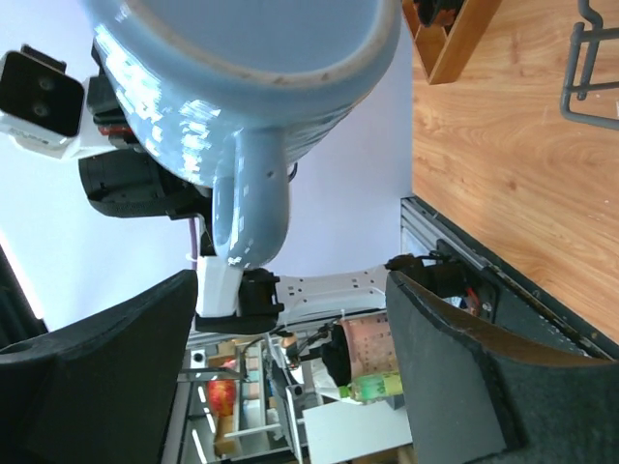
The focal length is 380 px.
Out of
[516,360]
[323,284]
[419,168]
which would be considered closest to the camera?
[516,360]

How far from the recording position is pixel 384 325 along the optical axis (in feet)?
3.512

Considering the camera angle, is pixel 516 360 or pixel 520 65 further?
pixel 520 65

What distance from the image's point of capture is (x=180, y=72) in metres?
0.095

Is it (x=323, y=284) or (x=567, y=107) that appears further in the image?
(x=323, y=284)

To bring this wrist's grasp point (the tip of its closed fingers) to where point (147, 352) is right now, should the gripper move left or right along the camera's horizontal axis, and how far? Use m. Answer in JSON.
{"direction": "left", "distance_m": 0.037}

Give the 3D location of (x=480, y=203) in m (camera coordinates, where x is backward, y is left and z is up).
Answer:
(-0.595, -0.276, 0.041)

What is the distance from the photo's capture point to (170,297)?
0.390ft

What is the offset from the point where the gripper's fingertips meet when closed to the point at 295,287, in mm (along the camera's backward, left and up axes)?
(-454, 11, -73)

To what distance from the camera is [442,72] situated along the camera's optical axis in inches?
22.71

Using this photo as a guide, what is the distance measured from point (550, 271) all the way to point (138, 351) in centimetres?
50.1

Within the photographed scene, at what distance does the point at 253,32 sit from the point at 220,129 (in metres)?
0.028

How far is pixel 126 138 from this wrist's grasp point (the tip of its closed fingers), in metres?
0.147

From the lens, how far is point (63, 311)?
878 millimetres

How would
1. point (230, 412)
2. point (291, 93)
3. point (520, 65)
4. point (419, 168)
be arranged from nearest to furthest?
point (291, 93), point (520, 65), point (419, 168), point (230, 412)

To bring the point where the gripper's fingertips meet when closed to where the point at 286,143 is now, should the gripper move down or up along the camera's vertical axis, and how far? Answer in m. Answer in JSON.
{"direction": "up", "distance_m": 0.046}

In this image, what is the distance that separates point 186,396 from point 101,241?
4.119 m

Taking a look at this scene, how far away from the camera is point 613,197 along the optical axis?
360 millimetres

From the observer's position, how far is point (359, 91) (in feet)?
0.362

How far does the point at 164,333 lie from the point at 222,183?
59 millimetres

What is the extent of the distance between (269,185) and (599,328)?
452 mm

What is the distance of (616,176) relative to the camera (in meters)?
0.353

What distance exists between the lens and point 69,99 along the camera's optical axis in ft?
0.750

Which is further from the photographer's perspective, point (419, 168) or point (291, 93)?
point (419, 168)

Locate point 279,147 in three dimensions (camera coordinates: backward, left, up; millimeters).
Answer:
(-108, 8, 24)

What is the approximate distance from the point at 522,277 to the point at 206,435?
4.554 meters

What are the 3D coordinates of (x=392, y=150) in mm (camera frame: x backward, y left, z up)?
(-883, -201, 186)
